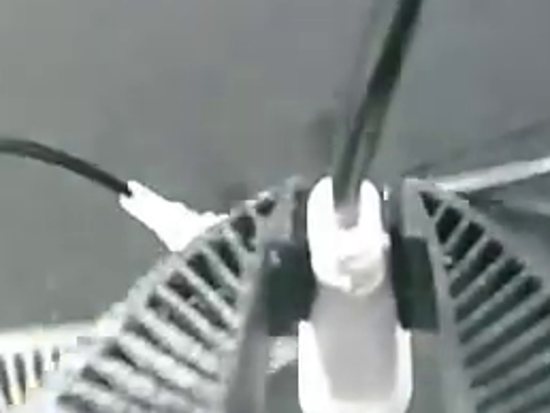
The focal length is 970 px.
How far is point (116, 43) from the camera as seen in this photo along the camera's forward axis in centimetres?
51.3

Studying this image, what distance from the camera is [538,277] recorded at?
10.6 centimetres

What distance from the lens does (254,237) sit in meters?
0.119

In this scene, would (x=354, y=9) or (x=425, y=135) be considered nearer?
(x=425, y=135)

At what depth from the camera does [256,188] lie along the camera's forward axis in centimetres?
36.4

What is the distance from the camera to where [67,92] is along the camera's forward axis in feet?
1.675

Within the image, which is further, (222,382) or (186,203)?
(186,203)

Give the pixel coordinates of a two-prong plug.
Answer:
[352,365]

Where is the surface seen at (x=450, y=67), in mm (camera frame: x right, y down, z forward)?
(62, -49, 337)

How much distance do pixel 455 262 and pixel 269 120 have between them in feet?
0.907

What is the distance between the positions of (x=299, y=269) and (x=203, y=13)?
37.3 centimetres

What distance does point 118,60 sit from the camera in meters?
0.500

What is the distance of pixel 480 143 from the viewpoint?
30.5cm

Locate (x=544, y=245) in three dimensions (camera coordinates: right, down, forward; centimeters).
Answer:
(7.5, 1.2, 26.6)

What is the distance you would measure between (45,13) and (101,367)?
0.529 m

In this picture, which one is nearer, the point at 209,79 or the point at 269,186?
the point at 269,186

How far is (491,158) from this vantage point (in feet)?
0.980

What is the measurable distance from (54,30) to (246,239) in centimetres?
48.1
